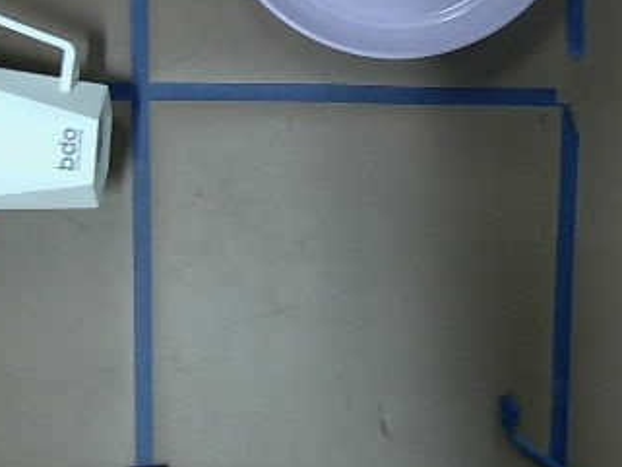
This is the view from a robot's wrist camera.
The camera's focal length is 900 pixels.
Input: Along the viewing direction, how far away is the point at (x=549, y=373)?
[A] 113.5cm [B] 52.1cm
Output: [B]
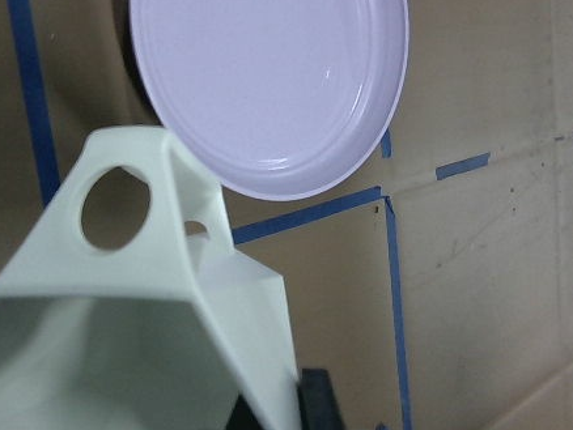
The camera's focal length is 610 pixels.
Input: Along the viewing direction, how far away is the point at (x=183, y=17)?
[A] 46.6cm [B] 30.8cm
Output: [B]
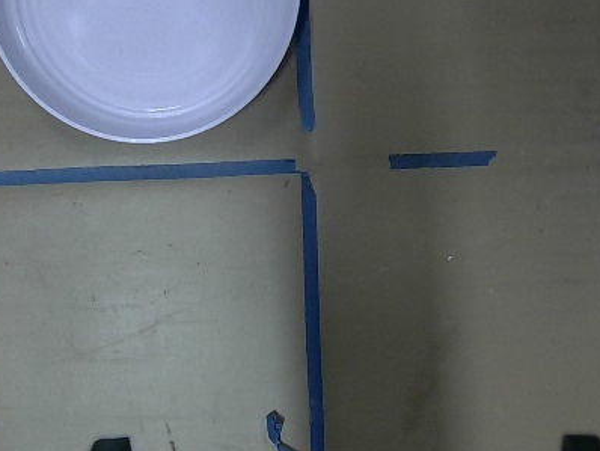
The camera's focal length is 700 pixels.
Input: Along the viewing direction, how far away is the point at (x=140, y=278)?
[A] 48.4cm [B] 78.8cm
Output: [A]
